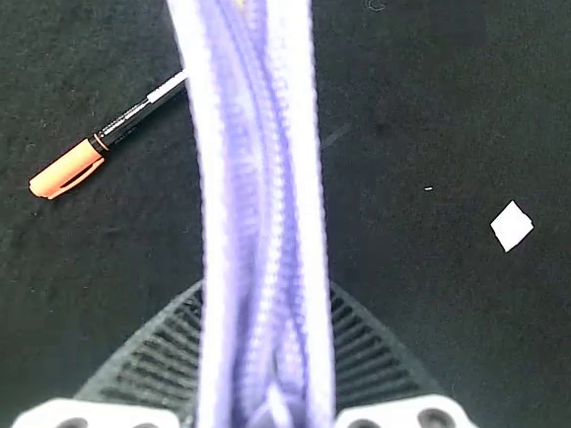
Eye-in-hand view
A straight line from the surface at [162, 191] to the surface at [94, 165] would be 3.9 cm long.
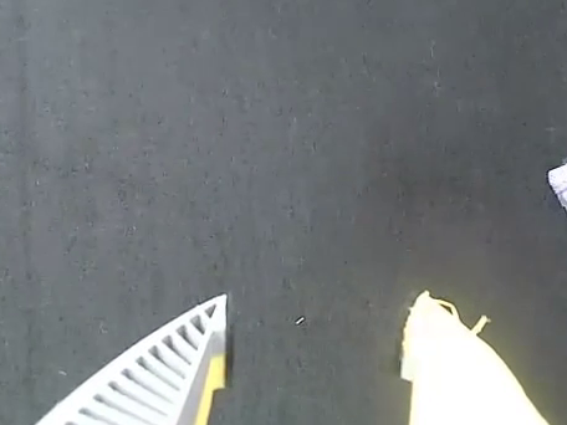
A straight line from the surface at [4, 415] to the surface at [103, 223] would be 8.7 cm long.
